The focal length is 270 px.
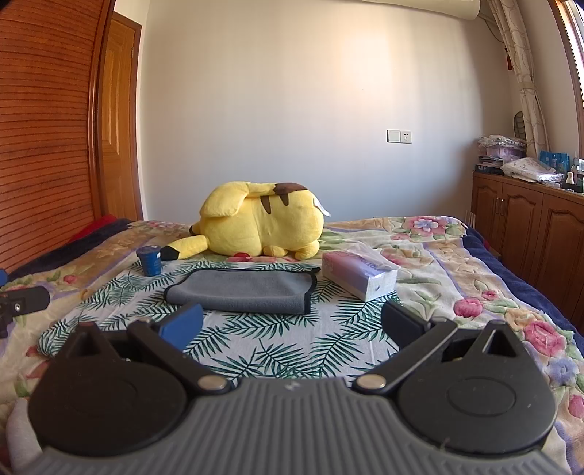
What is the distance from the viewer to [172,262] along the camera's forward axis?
0.706m

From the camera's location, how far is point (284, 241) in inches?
31.13

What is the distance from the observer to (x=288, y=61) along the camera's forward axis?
1523 millimetres

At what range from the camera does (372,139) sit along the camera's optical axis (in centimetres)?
162.4

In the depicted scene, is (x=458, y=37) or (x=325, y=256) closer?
(x=325, y=256)

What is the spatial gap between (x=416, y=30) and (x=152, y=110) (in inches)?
80.30

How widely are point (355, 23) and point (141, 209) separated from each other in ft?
6.938

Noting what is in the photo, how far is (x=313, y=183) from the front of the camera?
176.2 cm

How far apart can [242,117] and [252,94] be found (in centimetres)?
17.4

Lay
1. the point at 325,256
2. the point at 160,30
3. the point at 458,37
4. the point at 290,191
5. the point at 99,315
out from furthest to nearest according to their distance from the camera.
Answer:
the point at 160,30 > the point at 458,37 > the point at 290,191 > the point at 325,256 > the point at 99,315

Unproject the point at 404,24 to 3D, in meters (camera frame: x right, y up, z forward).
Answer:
(0.774, 1.517, 1.323)

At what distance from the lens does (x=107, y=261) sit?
0.687 metres

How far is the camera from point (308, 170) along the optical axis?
1739 millimetres

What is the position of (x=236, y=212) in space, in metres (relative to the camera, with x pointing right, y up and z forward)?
(-0.166, 0.081, 0.773)

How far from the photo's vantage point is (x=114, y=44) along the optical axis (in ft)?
4.097

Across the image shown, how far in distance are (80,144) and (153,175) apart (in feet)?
3.728

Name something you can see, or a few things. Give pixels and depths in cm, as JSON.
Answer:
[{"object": "gray towel", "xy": [241, 289], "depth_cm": 54.3}, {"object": "blue cup", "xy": [148, 261], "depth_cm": 60.4}, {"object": "bed", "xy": [473, 278], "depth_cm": 59.6}, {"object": "pink tissue pack", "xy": [359, 271], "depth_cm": 51.0}, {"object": "big yellow plush toy", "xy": [261, 222], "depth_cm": 79.2}, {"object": "leafy cloth", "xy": [269, 347], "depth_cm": 38.5}]

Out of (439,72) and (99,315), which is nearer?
(99,315)
